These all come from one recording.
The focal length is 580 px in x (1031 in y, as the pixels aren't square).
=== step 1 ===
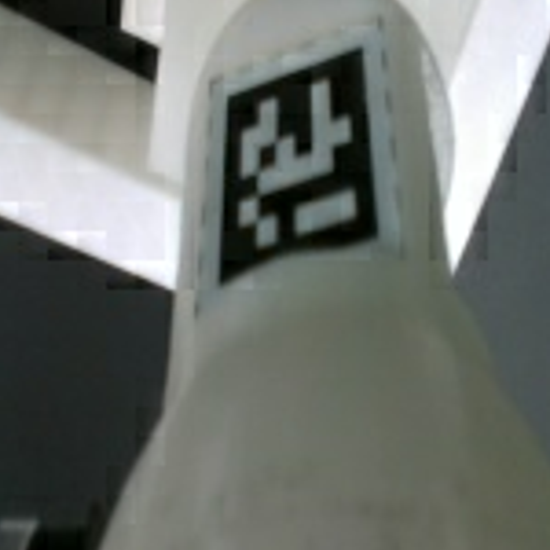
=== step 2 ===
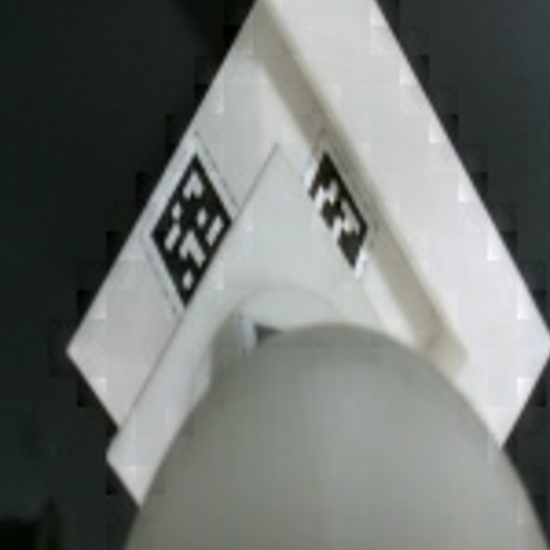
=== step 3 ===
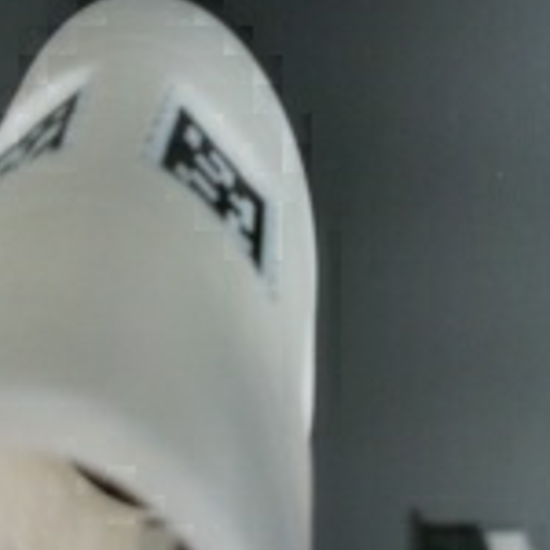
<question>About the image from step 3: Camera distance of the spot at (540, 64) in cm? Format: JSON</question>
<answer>{"answer_cm": 15.8}</answer>
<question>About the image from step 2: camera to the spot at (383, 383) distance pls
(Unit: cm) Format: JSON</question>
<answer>{"answer_cm": 7.3}</answer>
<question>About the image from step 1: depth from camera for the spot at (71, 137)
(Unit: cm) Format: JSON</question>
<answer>{"answer_cm": 16.5}</answer>
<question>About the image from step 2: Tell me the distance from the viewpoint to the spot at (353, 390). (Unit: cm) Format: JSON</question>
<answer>{"answer_cm": 7.2}</answer>
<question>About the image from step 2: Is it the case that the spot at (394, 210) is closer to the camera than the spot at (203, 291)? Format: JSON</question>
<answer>{"answer": false}</answer>
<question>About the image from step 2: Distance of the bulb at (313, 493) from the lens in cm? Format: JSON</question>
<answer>{"answer_cm": 6.9}</answer>
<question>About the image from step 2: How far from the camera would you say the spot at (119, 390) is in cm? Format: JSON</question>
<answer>{"answer_cm": 18.3}</answer>
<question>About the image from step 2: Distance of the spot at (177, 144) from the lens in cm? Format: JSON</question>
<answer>{"answer_cm": 18.8}</answer>
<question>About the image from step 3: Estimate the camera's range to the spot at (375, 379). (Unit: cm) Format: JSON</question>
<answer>{"answer_cm": 17.3}</answer>
